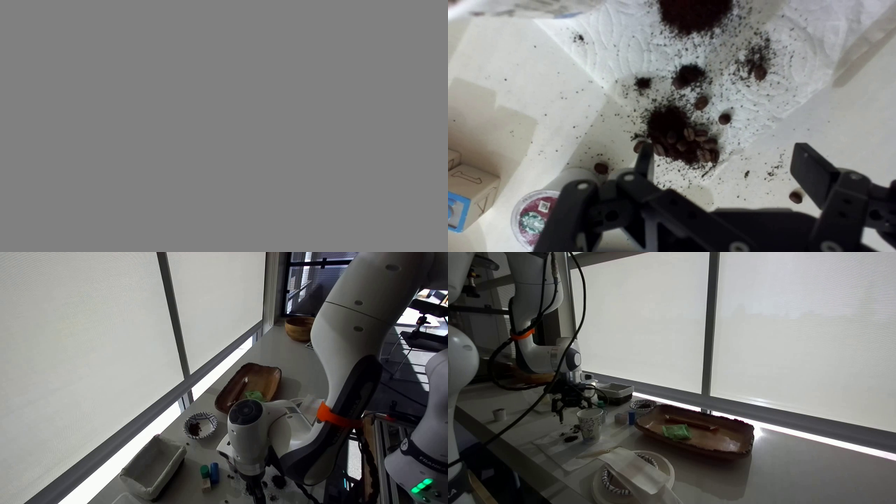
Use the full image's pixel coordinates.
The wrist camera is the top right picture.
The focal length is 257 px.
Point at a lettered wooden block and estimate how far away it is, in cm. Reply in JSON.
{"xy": [473, 191], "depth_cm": 17.4}
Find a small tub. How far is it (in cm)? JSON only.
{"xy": [532, 222], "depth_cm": 15.4}
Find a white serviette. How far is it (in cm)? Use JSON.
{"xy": [784, 84], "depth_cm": 17.6}
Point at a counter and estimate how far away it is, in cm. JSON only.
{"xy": [563, 95], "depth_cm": 17.9}
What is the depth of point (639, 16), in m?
0.164
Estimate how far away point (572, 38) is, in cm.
16.8
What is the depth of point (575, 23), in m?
0.165
